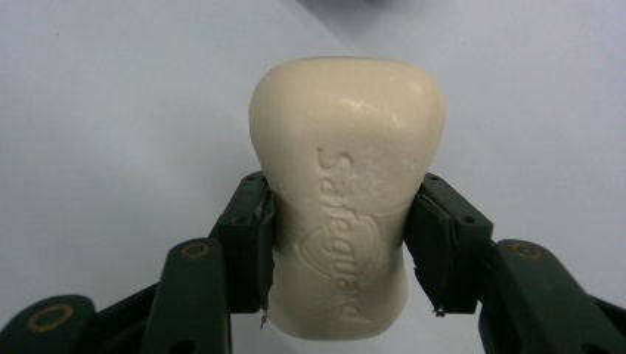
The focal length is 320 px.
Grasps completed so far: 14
What distance separates the spot at <362, 195> from the camera?
81 millimeters.
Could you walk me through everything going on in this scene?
A cream-colored bar of soap with the word Safeguard pressed into it is held between two black gripper fingers. The fingers reach in from the lower left and lower right and press on the bar's narrow middle. Behind it is a plain, pale surface with a dark shadowy patch at the top edge.
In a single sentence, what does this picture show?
A black two-fingered gripper holds a cream Safeguard soap bar over a plain pale surface.
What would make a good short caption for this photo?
Gripper holding a Safeguard soap bar
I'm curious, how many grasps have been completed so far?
14 grasps
